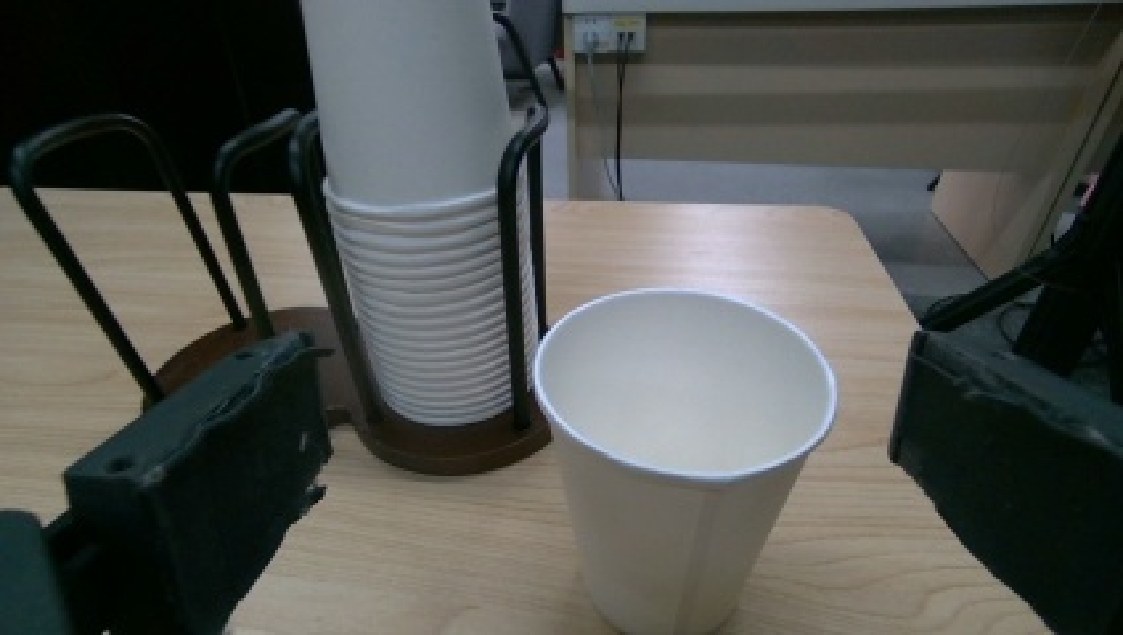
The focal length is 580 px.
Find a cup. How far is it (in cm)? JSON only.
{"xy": [687, 392], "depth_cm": 19.1}
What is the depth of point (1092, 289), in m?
1.066
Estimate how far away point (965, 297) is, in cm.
121.1
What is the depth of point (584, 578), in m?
0.191
